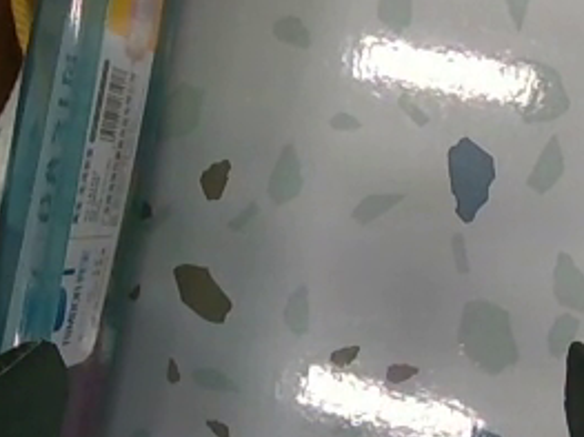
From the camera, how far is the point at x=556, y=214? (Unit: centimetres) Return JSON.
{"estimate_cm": 21.9}

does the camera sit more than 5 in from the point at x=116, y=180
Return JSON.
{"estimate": true}

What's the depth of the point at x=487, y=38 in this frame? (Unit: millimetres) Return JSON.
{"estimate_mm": 225}

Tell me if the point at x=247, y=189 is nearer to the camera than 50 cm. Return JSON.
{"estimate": true}

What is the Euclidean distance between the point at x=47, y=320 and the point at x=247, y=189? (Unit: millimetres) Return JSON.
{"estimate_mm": 84}

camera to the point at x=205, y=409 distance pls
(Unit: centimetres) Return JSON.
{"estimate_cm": 25.6}

